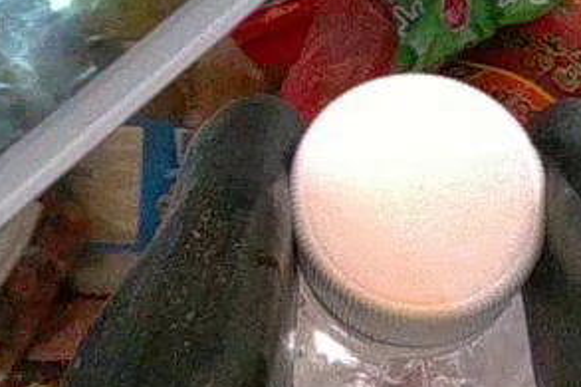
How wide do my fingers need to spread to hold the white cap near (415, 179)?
Around 2.6 centimetres across.
